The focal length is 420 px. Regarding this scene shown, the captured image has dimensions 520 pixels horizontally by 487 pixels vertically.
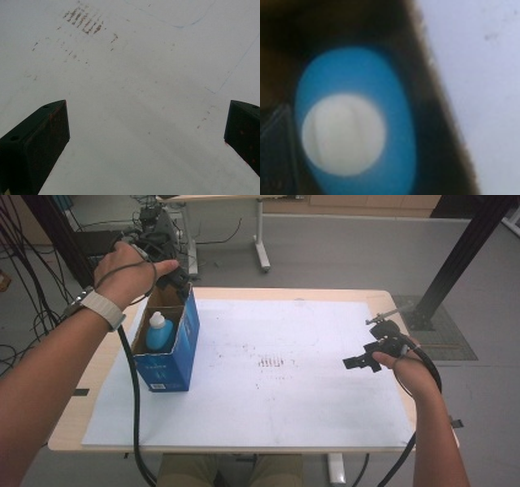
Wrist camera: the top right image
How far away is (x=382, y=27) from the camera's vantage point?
0.36 metres

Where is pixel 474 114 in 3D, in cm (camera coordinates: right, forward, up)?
(7.6, 36.9, -1.6)

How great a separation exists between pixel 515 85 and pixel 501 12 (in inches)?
2.56

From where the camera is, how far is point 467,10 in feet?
1.16

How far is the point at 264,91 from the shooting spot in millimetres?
243

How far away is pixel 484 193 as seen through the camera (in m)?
0.38

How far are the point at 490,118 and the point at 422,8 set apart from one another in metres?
0.11

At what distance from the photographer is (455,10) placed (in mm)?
356

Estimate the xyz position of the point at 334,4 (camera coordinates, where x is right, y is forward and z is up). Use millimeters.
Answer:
(-46, 358, 78)

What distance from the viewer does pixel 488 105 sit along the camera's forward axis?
1.203 feet

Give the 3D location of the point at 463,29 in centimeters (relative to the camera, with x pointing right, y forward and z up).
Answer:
(6.4, 35.8, 5.8)

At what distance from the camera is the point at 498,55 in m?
0.36

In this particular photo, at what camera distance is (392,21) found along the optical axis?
359mm

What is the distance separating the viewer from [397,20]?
358 mm
